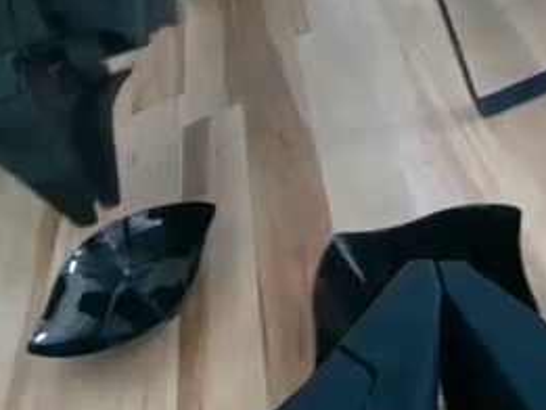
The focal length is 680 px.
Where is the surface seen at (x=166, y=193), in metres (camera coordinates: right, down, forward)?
(-0.062, -0.007, 0.425)

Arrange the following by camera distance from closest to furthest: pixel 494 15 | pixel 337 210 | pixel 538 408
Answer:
pixel 538 408, pixel 337 210, pixel 494 15

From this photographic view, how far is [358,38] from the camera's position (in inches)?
17.46

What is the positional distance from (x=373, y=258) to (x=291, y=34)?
249 mm

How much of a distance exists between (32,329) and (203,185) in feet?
0.40

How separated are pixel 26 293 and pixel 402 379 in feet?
1.28

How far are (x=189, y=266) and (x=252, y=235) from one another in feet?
0.12

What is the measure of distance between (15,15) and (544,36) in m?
0.27

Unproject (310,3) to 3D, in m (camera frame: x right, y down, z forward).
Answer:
(0.029, -0.150, 0.501)

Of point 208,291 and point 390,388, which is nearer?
point 390,388

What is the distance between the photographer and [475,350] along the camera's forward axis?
0.07m

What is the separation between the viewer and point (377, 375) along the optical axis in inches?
2.67

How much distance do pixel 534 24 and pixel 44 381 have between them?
1.077 ft

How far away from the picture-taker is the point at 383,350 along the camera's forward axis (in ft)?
0.24

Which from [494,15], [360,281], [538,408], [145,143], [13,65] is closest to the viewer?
[538,408]

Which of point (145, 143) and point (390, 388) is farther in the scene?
point (145, 143)

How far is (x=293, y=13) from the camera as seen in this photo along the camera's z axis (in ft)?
1.64

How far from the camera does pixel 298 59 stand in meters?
0.46

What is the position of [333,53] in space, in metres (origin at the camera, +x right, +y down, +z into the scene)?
(0.041, -0.100, 0.445)

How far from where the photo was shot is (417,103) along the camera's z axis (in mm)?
376

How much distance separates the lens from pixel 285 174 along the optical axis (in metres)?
0.39

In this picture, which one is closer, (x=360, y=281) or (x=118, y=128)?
(x=360, y=281)

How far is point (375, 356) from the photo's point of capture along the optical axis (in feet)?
0.24
